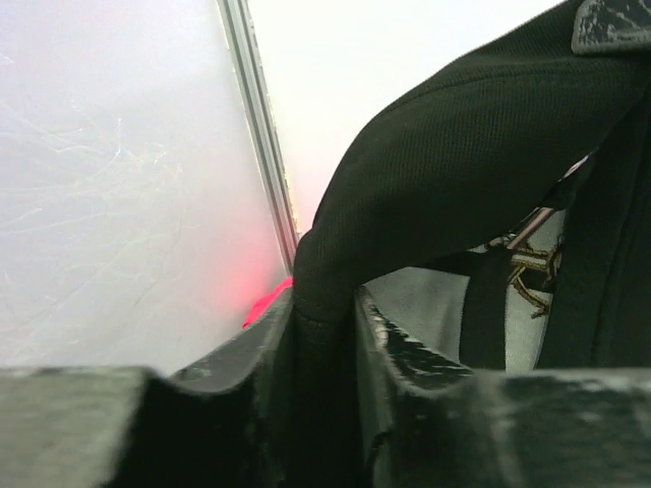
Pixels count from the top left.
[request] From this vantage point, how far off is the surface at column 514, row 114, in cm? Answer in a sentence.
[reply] The range from the camera to the surface at column 514, row 114 is 10.9 cm.
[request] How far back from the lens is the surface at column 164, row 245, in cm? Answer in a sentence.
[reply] The estimated depth of the surface at column 164, row 245 from the camera is 55.3 cm.
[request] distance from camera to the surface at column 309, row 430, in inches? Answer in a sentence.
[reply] The surface at column 309, row 430 sits 5.0 in from the camera.
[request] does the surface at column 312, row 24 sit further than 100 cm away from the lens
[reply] No.
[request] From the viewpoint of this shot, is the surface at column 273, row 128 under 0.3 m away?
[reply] No.
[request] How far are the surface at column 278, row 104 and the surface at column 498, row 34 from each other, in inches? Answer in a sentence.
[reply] A string stretched from the surface at column 278, row 104 to the surface at column 498, row 34 would measure 14.0 in.
